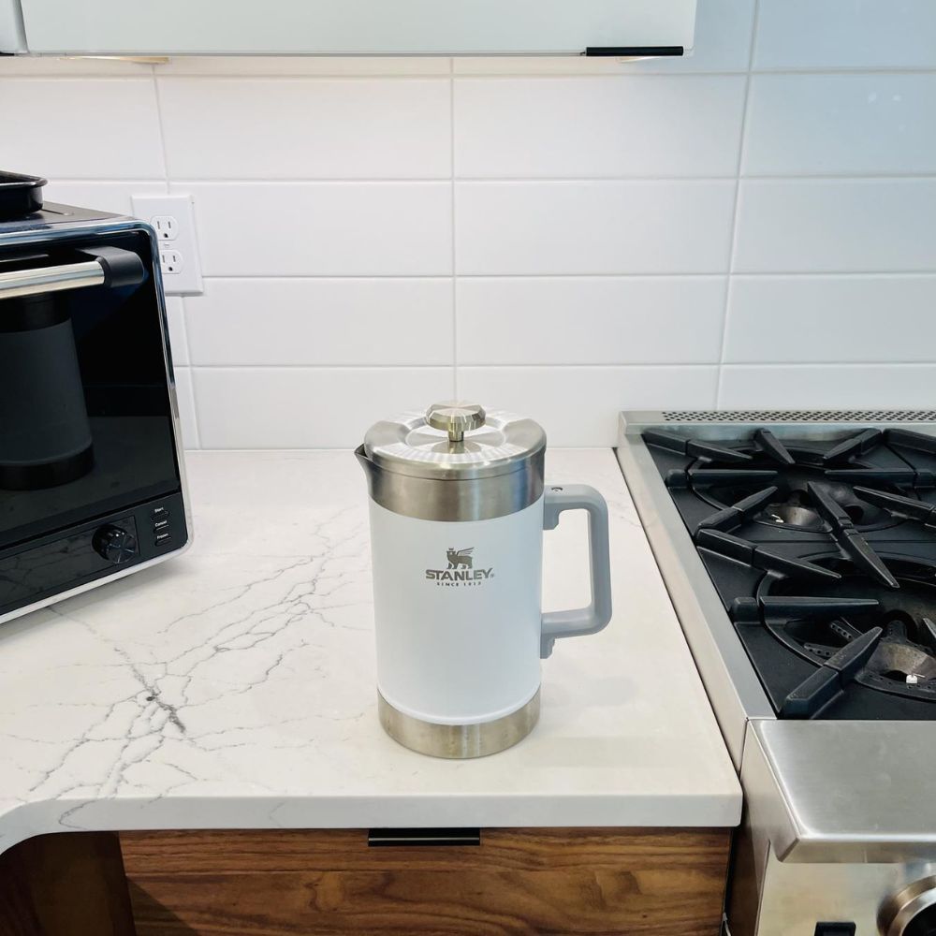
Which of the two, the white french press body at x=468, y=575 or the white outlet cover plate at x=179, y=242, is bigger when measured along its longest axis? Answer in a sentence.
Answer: Of the white french press body at x=468, y=575 and the white outlet cover plate at x=179, y=242, the one you would call bigger is the white french press body.
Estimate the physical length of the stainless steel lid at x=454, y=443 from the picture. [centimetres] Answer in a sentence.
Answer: Along its longest axis, the stainless steel lid at x=454, y=443 measures 12.7 cm.
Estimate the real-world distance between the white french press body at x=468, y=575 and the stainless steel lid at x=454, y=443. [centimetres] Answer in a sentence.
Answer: A straight line from the white french press body at x=468, y=575 to the stainless steel lid at x=454, y=443 would be 9.4 cm long.
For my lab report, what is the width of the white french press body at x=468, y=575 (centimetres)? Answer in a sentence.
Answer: The white french press body at x=468, y=575 is roughly 16.7 cm across.
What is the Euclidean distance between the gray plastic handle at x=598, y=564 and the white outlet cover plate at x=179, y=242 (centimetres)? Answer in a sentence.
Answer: The estimated distance from the white outlet cover plate at x=179, y=242 to the gray plastic handle at x=598, y=564 is 64.8 cm.
